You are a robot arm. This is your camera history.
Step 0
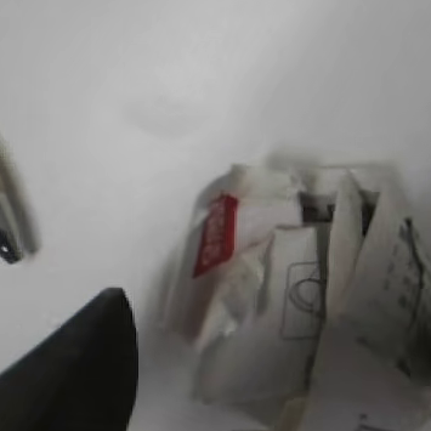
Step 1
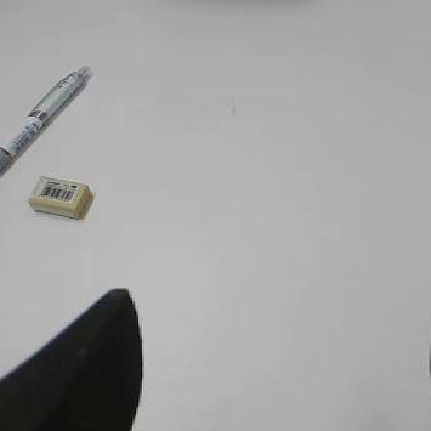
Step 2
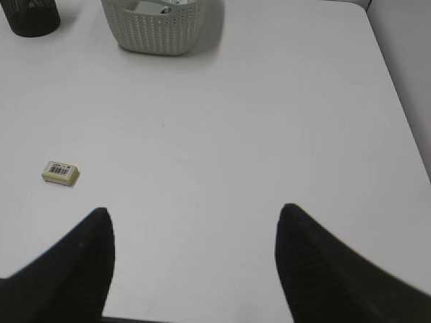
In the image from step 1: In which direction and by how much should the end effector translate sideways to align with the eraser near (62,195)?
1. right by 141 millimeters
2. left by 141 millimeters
2.

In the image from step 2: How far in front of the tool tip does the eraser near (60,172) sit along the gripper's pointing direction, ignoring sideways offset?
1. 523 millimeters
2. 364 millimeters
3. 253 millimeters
3.

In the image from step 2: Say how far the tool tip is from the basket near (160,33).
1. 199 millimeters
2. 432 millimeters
2.

